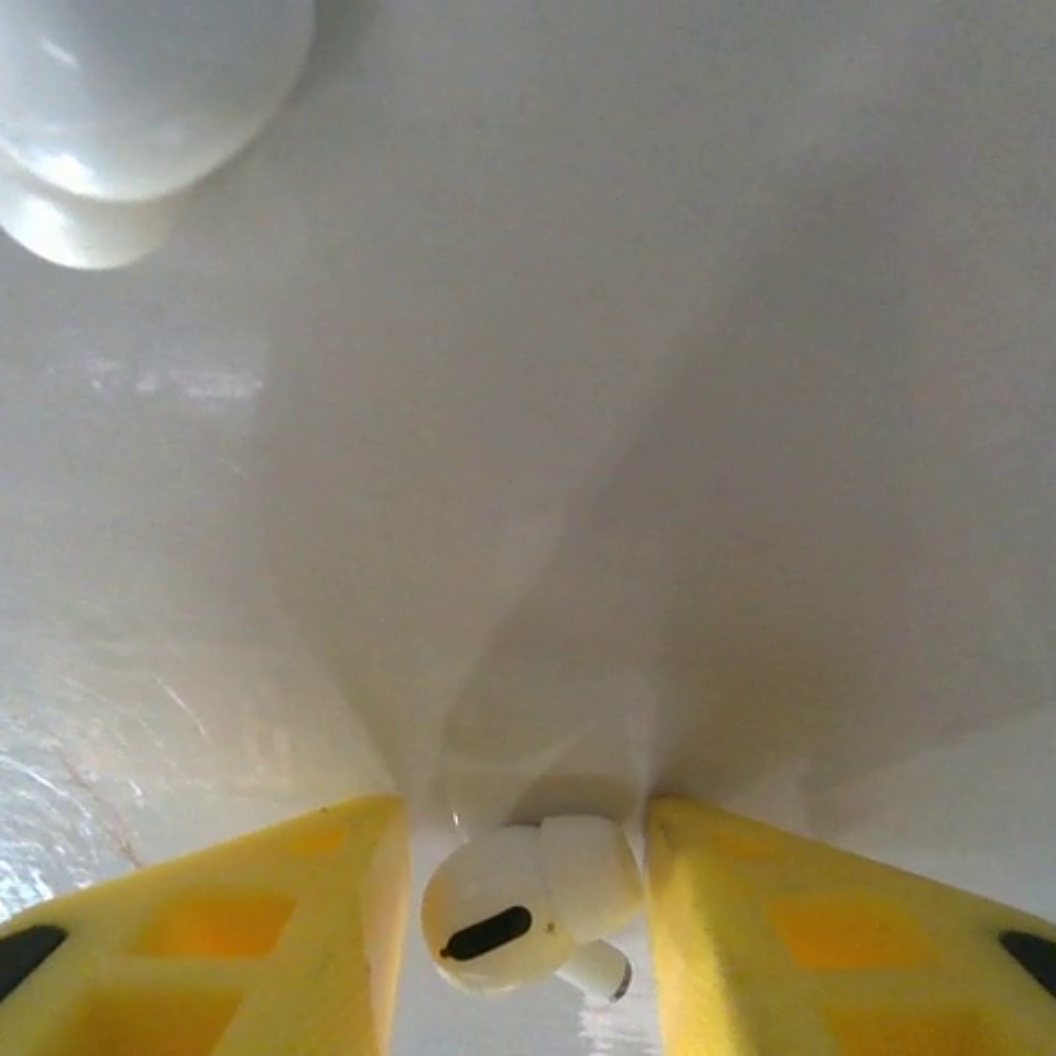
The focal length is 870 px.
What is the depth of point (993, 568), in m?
0.07
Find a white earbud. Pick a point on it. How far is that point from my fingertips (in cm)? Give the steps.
Where the fingertips would meet: pixel (527, 837), depth: about 9.4 cm
White earbud: pixel (522, 907), depth: about 8.7 cm
Ahead = object depth - fingertip depth = 8.7 - 9.4 = -0.7 cm
Right of the fingertips: about -0.1 cm
Down from the fingertips: about 0.5 cm
Total distance = sqrt(ahead^2 + right^2 + down^2) = sqrt((-0.7)^2 + (-0.1)^2 + 0.5^2) = 0.9 cm
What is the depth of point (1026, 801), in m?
0.09
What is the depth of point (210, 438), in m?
0.07
